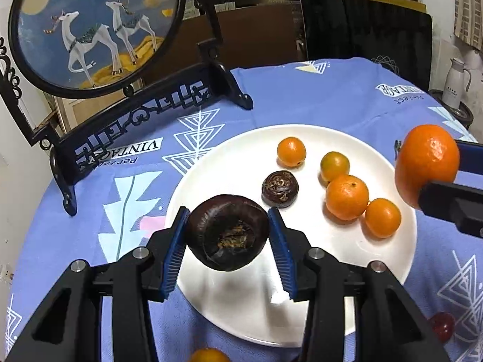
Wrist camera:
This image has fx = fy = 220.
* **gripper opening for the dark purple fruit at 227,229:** 0.042 m
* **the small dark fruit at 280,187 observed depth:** 0.218 m
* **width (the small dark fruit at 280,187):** 0.040 m
